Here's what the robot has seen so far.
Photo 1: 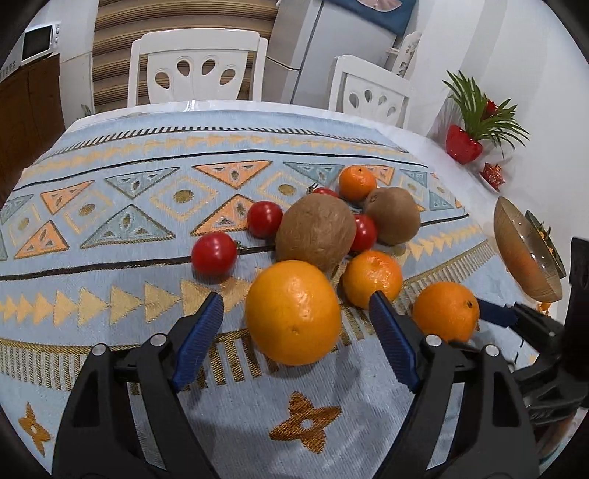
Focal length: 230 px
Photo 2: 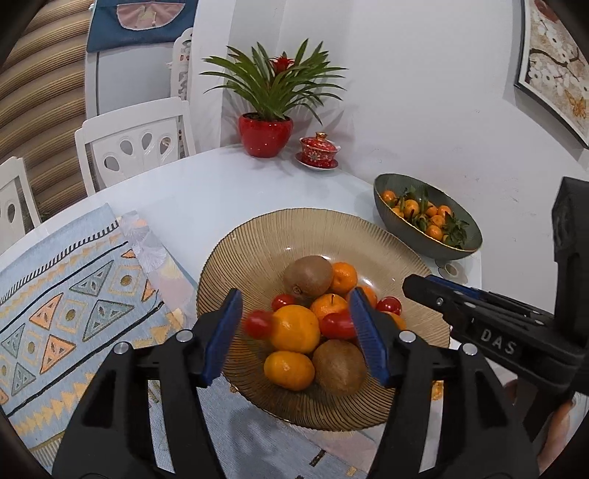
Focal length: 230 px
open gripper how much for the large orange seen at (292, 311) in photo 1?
4.5 centimeters
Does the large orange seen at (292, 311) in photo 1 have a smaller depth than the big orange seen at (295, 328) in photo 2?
Yes
